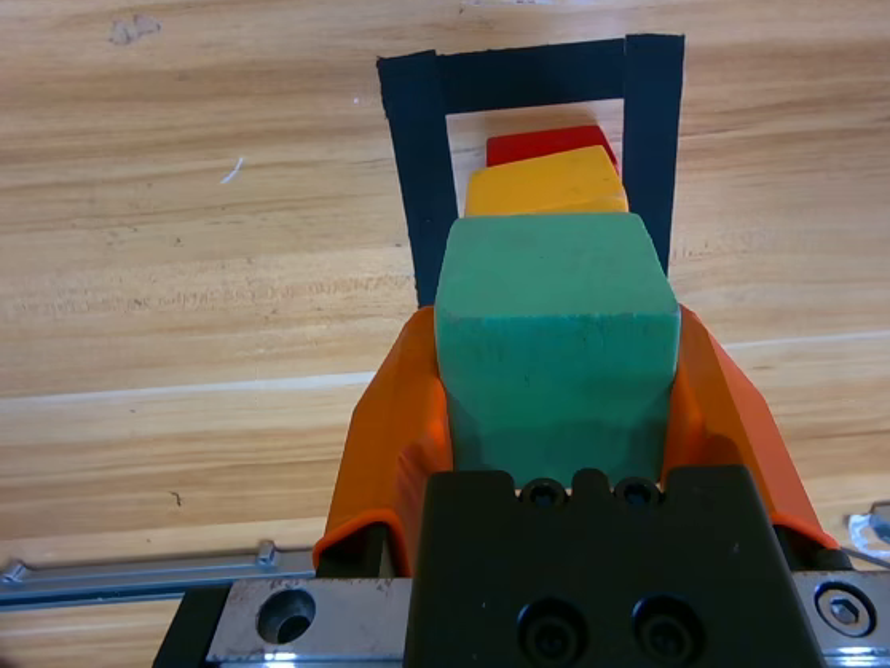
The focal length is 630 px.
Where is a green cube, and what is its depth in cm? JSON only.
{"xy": [552, 332], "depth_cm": 10.4}
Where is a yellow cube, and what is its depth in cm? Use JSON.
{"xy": [543, 188], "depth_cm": 16.6}
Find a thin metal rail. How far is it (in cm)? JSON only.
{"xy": [128, 571], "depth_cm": 33.0}
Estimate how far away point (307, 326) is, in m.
0.262
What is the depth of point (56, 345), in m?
0.263
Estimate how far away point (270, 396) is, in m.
0.281
